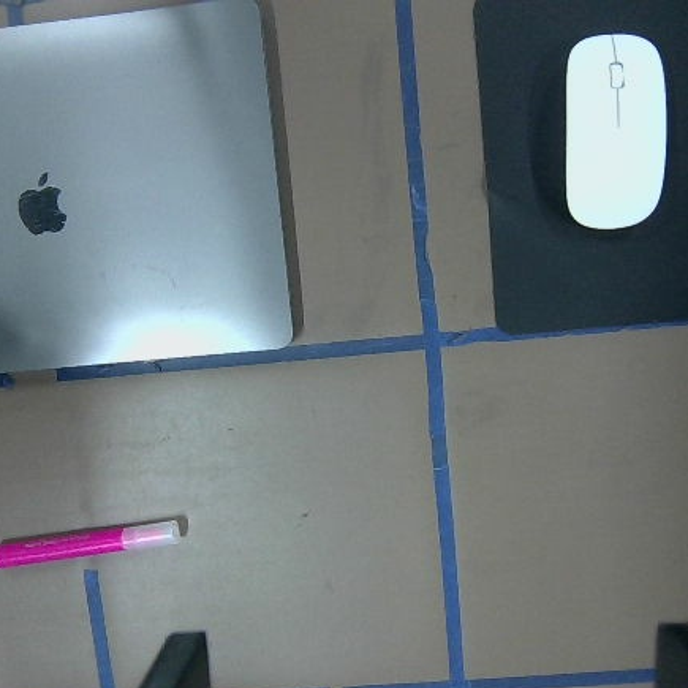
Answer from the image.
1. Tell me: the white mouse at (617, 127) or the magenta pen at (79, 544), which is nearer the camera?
The white mouse.
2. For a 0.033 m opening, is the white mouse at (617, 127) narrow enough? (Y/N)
N.
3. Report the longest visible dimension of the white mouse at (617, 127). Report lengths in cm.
11.2 cm.
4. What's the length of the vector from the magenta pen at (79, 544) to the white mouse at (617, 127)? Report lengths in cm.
43.6 cm.
